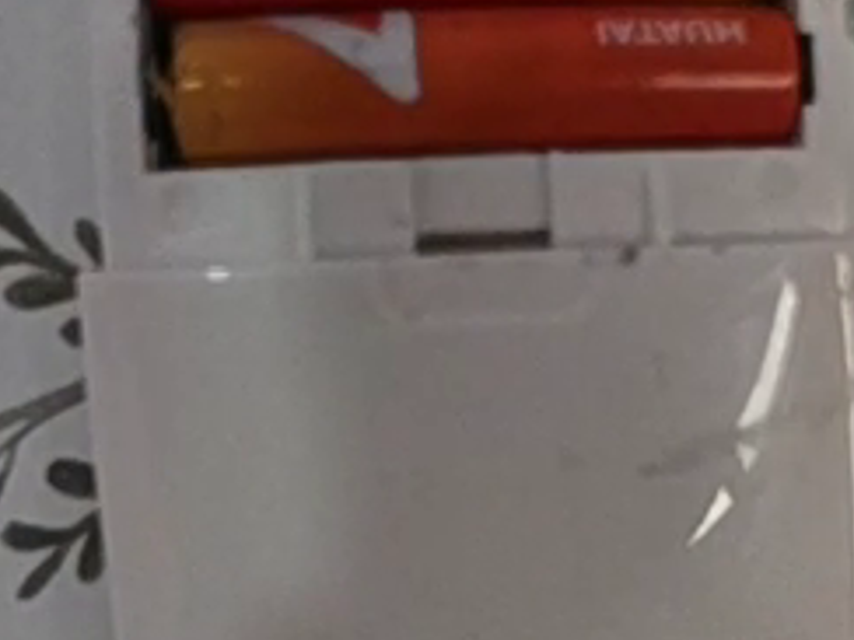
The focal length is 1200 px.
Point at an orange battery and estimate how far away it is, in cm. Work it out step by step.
Pixel: (400, 82)
Edges: (162, 93), (802, 70)
Span in the image = √((802 - 162)² + (93 - 70)²) = 640 px
True span ≈ 4.3 cm
Depth = focal length · true span / span in the image = 1200 · 4.3 / 640 = 8.1 cm
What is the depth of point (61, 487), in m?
0.094
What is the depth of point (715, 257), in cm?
7.9
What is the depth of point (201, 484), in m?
0.077
